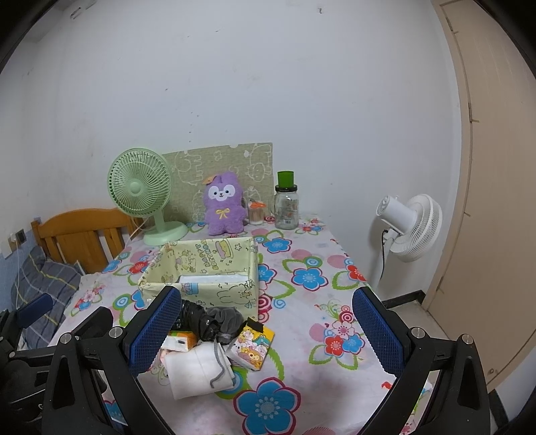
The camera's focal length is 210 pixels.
Q1. After a vertical flip of this frame, where would the white fan at pixel (414,222) appear: left or right?
A1. right

Q2. If this image had been mistakenly mirrored left-to-right, on which side of the white fan at pixel (414,222) would the purple plush toy at pixel (226,213) appear, left or right?
A2. right

